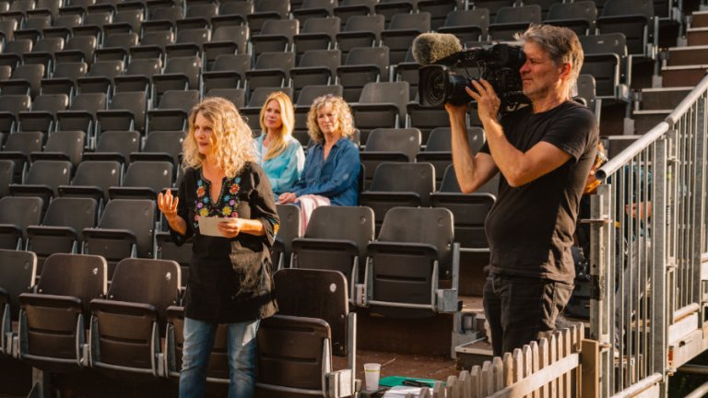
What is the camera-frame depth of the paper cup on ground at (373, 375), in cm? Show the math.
Opposite edges: (372, 362), (372, 391)
Physical size across the line of sight ≈ 11.0 cm
Apparent size = 391 - 362 = 29 px
Focal length ≈ 790 px
Depth = focal length × physical size / apparent size = 790 × 11.0 / 29 = 299.7 cm
